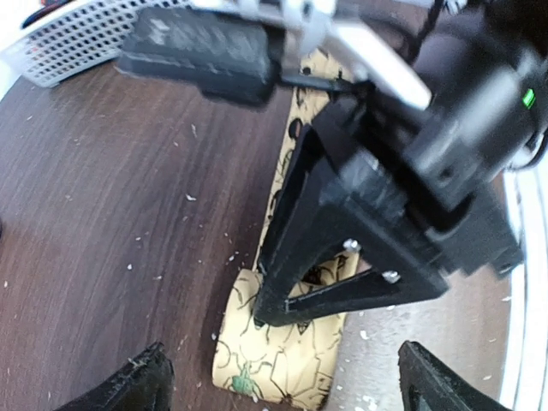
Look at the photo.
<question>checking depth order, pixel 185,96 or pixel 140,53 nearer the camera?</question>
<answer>Pixel 140,53</answer>
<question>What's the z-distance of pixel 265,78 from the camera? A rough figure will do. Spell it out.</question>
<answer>Seven centimetres</answer>
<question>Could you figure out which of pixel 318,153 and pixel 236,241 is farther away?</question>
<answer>Pixel 236,241</answer>
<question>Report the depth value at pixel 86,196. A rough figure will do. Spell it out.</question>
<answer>Twenty-one centimetres</answer>
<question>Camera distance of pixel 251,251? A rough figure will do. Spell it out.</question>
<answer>Eighteen centimetres</answer>
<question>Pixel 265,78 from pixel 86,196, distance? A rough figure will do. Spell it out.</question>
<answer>Twenty-one centimetres</answer>
